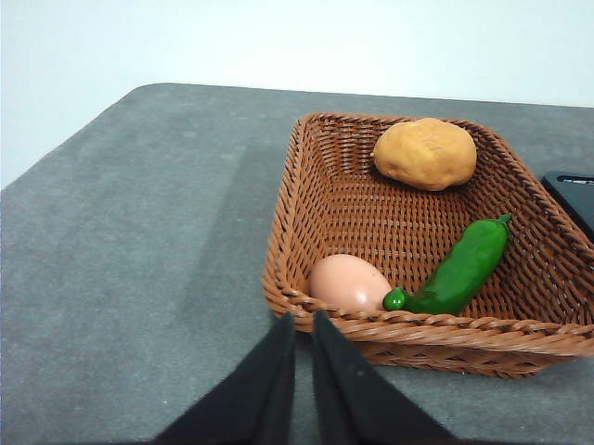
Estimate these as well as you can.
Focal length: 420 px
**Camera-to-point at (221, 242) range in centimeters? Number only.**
34.8

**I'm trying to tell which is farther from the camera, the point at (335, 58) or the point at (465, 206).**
point at (335, 58)

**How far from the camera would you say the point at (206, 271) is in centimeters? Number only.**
31.8

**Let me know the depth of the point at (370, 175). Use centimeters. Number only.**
43.4

